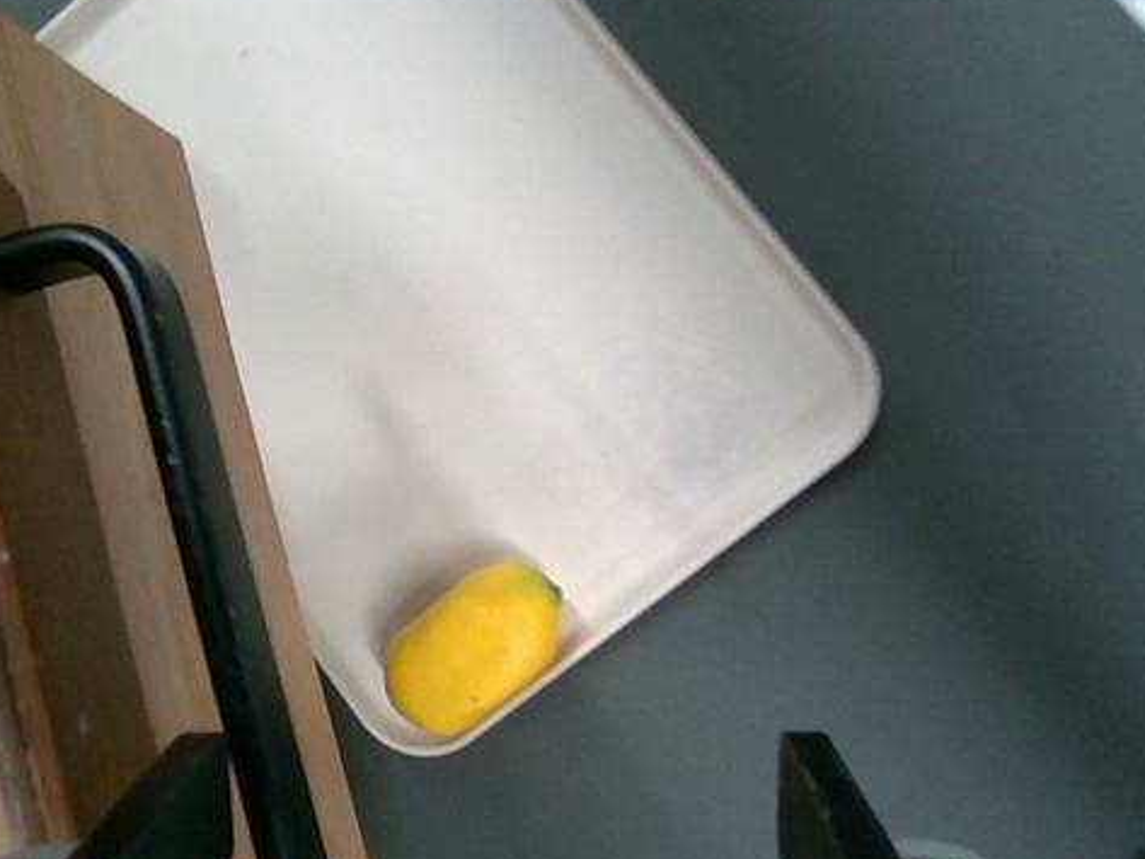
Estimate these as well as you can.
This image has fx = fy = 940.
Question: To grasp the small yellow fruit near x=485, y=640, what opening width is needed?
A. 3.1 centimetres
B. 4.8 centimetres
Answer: B

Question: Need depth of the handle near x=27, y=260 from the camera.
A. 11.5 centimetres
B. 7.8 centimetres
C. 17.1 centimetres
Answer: C

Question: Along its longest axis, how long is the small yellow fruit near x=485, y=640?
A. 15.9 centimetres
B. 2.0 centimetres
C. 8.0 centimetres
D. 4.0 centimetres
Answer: C

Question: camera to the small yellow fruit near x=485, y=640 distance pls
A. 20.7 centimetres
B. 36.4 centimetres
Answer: B

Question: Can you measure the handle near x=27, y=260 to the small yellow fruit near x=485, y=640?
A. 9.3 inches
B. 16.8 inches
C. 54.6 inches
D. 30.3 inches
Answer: A

